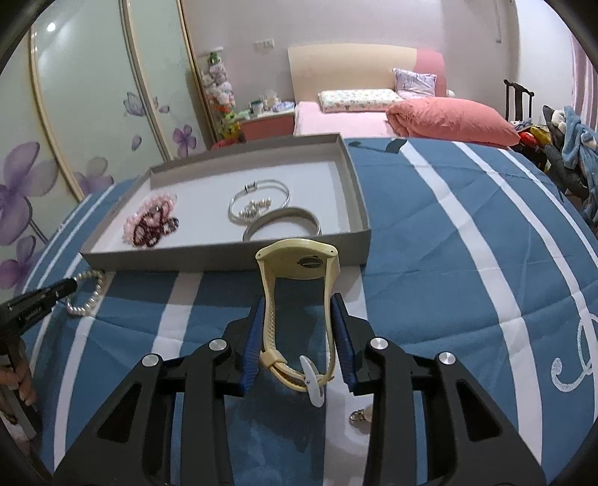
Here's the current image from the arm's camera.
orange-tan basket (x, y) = not visible
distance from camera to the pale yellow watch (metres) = 0.16
